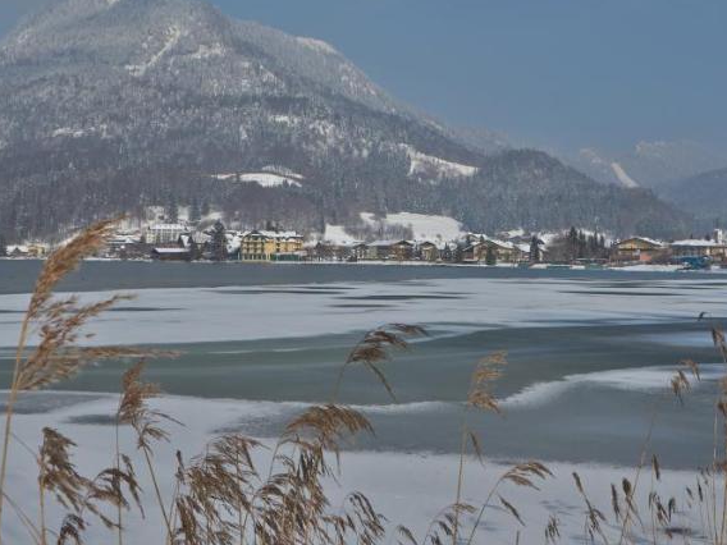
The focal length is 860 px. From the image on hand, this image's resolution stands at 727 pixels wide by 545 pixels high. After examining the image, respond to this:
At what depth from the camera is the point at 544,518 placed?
6655 mm

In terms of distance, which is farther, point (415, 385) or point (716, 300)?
point (716, 300)

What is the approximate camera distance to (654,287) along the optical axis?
2364 inches

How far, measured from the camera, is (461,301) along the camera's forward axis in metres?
40.3

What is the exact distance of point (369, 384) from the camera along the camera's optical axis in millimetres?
14899

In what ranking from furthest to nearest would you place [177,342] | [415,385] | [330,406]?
1. [177,342]
2. [415,385]
3. [330,406]

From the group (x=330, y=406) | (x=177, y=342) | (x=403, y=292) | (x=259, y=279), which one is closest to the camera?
(x=330, y=406)

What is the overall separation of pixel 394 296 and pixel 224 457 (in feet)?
138

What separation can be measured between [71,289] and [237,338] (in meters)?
31.0

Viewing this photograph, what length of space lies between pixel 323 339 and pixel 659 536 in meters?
16.3

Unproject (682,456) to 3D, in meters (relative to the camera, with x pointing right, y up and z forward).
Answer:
(3.37, -1.94, 8.77)

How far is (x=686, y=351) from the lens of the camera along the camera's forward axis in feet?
63.6

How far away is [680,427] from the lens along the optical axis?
10419mm

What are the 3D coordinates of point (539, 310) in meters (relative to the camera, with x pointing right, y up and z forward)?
(7.12, -1.53, 33.96)

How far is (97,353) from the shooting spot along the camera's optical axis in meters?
2.02

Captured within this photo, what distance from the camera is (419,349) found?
2000cm

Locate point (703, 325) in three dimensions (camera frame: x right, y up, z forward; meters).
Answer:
(10.99, -1.73, 26.80)

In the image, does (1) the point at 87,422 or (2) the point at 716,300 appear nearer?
(1) the point at 87,422

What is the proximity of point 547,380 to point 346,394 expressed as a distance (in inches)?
147

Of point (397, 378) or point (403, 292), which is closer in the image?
point (397, 378)

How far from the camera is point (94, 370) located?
17.6 m

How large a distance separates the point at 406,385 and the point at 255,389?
2.48 m

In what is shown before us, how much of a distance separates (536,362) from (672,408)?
18.6 feet
